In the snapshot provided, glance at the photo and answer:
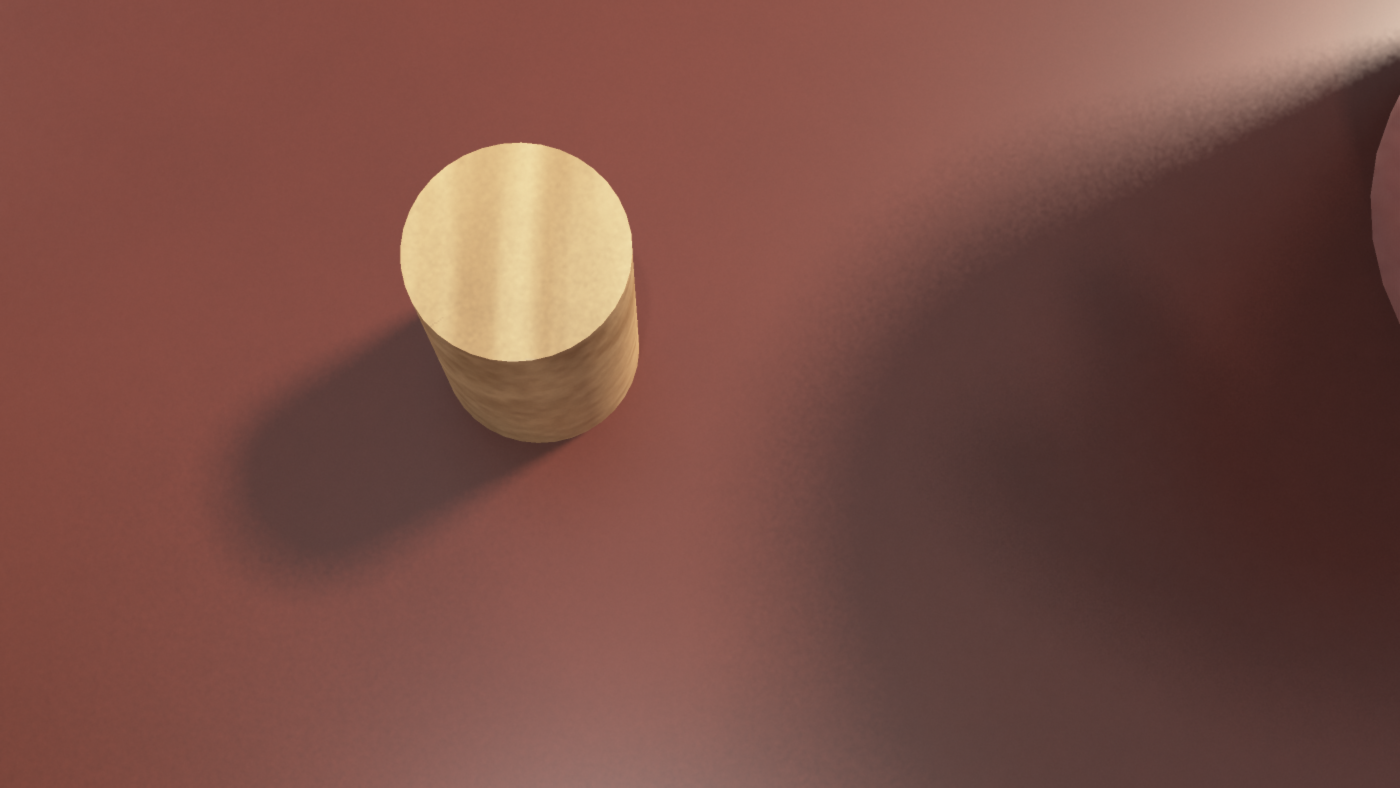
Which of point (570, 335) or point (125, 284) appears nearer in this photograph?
point (570, 335)

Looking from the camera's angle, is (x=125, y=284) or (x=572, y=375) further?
(x=125, y=284)

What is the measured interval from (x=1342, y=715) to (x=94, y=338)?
174 millimetres

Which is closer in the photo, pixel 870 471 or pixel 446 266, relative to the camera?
pixel 446 266

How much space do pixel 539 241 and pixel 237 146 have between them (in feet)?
0.220

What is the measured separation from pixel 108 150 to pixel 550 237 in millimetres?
81

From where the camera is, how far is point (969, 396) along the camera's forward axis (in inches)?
9.38

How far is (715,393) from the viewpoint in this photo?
23.8 centimetres

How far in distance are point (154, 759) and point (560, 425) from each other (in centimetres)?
6.7

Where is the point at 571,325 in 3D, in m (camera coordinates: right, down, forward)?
(-0.015, -0.008, 0.199)

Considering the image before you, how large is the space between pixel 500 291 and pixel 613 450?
4.2 centimetres

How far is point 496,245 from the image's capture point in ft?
0.660

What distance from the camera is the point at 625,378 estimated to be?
0.231 metres

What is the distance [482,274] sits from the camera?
0.657ft

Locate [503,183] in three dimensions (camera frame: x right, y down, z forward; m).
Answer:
(-0.023, -0.025, 0.203)

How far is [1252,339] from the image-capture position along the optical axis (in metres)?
0.241

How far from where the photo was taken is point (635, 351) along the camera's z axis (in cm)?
23.1

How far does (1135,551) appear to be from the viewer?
0.764 ft

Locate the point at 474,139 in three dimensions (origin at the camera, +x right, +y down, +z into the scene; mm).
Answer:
(-32, -36, 247)

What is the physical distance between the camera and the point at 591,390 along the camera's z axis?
0.720 feet

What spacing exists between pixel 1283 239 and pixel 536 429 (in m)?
0.108
